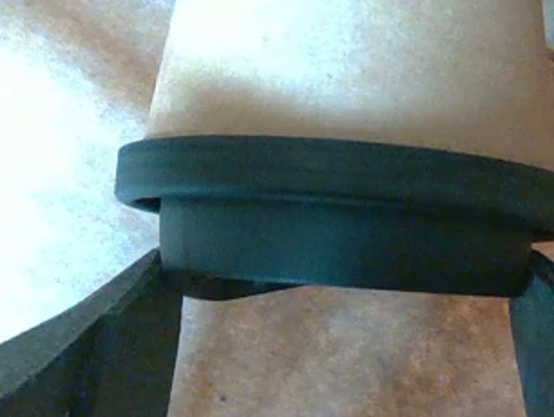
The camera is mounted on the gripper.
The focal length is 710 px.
1. The surface at x=502, y=29 — depth? No need to be exact.
about 122 mm
2. How far does the camera sit from the surface at x=165, y=361? No need to be exact.
about 137 mm
3. Of the surface at x=64, y=38 and the surface at x=437, y=269, which lies nearer to the camera?
the surface at x=437, y=269
